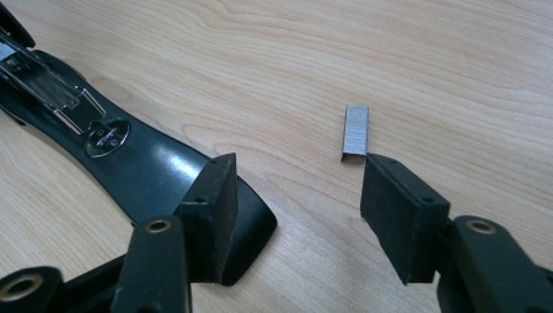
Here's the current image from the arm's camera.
Measure the width of the staple strip from the image. Answer in centimetres. Number only. 1.3
the depth at the staple strip? Answer in centimetres. Number only. 15.7
